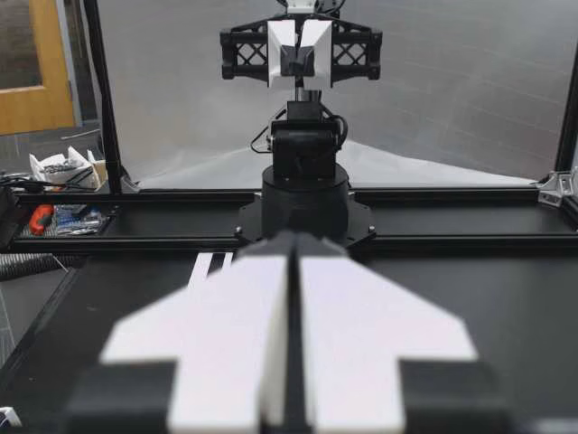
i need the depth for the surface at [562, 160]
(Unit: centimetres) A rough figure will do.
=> approximately 101 centimetres
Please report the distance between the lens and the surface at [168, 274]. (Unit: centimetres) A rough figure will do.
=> approximately 74 centimetres
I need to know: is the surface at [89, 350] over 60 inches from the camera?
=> no
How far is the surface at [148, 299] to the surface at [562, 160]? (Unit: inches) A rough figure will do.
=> approximately 30 inches
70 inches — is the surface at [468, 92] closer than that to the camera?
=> yes
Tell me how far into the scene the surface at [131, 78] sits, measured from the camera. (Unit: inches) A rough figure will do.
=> approximately 39 inches
